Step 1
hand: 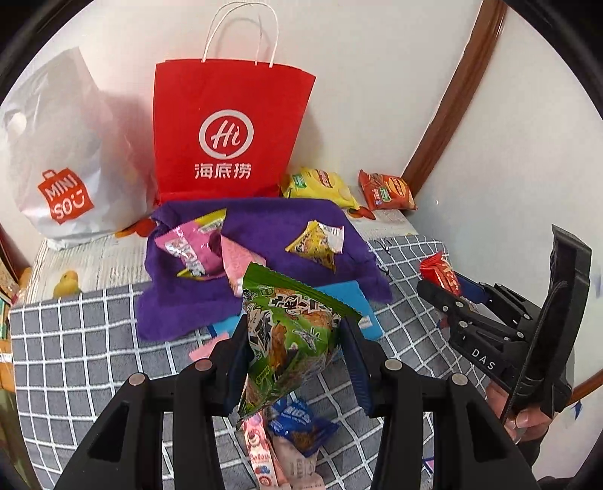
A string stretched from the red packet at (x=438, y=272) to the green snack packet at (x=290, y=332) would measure seventeen centimetres.
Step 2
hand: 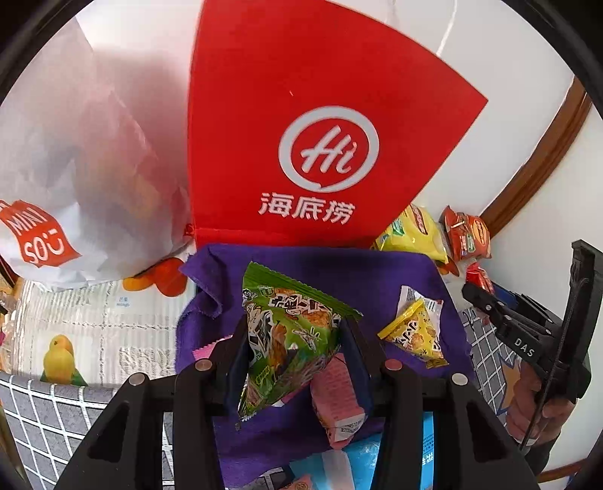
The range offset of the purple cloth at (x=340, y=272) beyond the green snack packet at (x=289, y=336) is twenty centimetres.
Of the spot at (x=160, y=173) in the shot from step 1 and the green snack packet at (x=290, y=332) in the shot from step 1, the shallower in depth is the green snack packet at (x=290, y=332) in the shot from step 1.
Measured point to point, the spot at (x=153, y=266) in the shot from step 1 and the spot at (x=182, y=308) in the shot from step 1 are eight centimetres apart.
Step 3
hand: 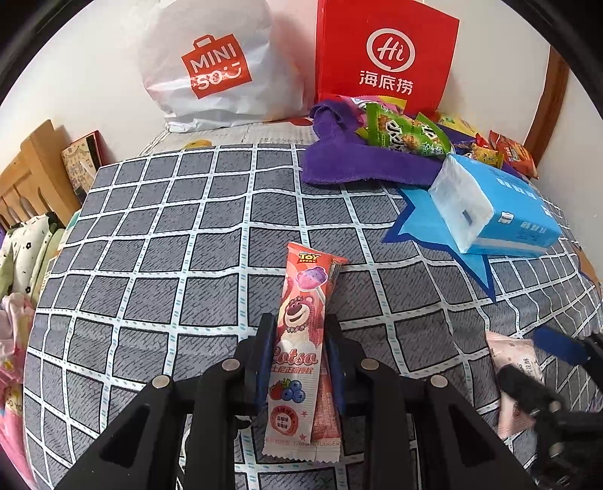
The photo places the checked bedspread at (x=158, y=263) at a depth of fourteen centimetres.
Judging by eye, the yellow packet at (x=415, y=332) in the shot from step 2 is twenty-three centimetres from the camera.
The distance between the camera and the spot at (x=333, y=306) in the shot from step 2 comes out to twelve centimetres.
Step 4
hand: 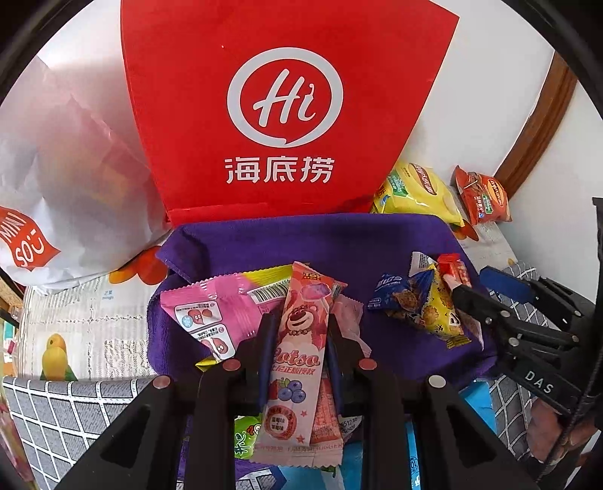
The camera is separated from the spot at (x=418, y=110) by fourteen centimetres.
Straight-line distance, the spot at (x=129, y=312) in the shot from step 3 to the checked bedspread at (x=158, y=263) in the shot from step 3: four centimetres.
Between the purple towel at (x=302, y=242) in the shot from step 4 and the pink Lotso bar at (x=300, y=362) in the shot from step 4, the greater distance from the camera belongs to the purple towel.
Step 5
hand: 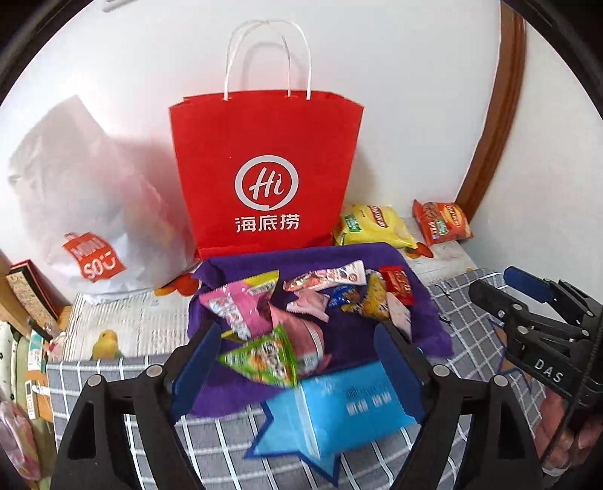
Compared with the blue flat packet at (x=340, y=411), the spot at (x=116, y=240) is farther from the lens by four centimetres.
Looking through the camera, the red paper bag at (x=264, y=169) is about twenty-seven centimetres away.
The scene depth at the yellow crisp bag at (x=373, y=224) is forty-three centimetres.
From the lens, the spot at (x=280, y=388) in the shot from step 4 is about eight centimetres away.
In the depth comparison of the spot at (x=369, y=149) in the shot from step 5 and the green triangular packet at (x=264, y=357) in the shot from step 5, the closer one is the green triangular packet at (x=264, y=357) in the shot from step 5.
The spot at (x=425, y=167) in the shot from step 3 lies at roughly nineteen centimetres from the camera.
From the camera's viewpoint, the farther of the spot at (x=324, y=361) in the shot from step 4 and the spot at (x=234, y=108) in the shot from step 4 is the spot at (x=234, y=108) in the shot from step 4.
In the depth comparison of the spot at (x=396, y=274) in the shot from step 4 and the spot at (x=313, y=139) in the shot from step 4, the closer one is the spot at (x=313, y=139) in the shot from step 4.
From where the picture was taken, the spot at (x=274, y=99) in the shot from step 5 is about twenty-one centimetres away.
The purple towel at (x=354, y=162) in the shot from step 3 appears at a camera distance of eighteen centimetres.
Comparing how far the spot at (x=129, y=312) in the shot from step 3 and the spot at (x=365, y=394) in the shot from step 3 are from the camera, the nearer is the spot at (x=365, y=394) in the shot from step 3.
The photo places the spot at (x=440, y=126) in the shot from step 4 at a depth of twenty-eight centimetres.
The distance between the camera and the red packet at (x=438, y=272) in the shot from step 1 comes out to eighteen centimetres.
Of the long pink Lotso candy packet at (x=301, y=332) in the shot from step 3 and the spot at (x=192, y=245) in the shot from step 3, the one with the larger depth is the spot at (x=192, y=245) in the shot from step 3.
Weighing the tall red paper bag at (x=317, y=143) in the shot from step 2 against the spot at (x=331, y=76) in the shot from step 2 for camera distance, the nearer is the spot at (x=331, y=76) in the shot from step 2.
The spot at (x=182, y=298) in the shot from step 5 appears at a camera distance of thirty-three centimetres.
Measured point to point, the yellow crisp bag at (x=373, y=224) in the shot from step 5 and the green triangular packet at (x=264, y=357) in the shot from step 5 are thirty-three centimetres apart.
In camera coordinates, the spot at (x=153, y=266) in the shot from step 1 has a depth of twenty-six centimetres.
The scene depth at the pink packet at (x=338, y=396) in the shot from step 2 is sixteen centimetres.
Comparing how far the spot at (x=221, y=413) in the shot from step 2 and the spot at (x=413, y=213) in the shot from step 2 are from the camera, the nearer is the spot at (x=221, y=413) in the shot from step 2.
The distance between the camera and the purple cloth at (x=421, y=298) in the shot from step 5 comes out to thirty-two centimetres.
